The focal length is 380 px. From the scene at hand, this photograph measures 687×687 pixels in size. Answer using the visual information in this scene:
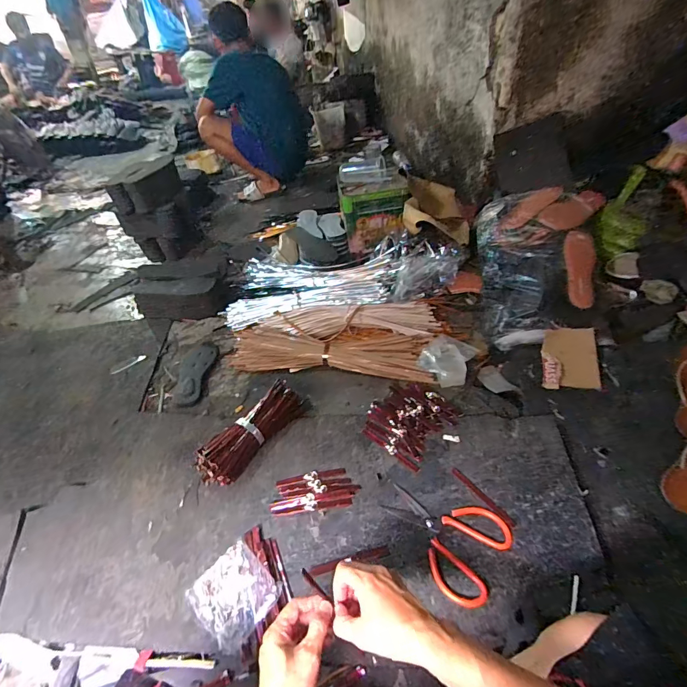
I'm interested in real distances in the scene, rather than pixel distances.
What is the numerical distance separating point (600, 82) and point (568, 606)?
1187 millimetres

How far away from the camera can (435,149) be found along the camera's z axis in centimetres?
150.0

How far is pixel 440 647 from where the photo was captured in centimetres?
40.0

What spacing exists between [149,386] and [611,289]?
49.96 inches

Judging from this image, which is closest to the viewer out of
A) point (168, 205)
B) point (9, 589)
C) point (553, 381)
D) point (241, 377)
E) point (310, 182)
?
point (9, 589)

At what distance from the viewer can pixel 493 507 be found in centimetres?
67.7

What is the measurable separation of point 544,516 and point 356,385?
1.541ft

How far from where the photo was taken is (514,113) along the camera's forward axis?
3.438 ft

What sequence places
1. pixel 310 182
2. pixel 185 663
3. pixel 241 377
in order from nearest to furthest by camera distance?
pixel 185 663 < pixel 241 377 < pixel 310 182

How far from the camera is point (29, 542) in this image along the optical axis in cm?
71.3

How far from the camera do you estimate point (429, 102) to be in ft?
4.91

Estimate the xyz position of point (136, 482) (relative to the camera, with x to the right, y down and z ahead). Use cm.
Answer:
(-41.9, 28.2, 77.0)

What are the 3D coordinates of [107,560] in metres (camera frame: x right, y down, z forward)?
(-0.421, 0.387, 0.678)

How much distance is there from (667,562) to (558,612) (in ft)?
0.82

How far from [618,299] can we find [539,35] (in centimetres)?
68.8

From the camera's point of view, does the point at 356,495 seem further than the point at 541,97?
No

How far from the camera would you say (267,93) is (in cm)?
159.1

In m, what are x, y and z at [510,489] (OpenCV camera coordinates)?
(0.305, 0.266, 0.696)

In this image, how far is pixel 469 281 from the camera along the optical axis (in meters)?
1.13

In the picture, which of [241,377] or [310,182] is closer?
[241,377]

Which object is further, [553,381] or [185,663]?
[553,381]

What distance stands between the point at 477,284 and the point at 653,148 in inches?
20.79

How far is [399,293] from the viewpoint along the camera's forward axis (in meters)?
1.10
